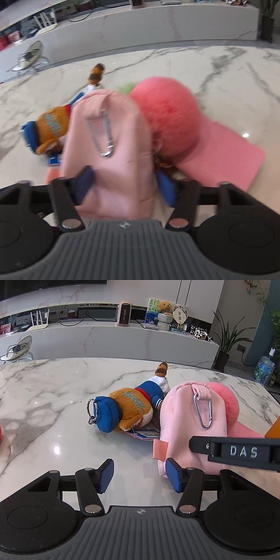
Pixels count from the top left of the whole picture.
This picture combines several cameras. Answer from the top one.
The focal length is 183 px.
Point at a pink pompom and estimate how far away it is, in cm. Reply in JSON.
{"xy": [165, 114], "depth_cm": 15.3}
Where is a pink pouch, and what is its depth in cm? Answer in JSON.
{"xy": [109, 159], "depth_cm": 13.6}
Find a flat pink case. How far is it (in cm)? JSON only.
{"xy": [224, 155], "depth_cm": 17.1}
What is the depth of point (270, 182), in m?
0.154
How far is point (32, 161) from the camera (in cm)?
24.9
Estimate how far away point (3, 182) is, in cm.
23.3
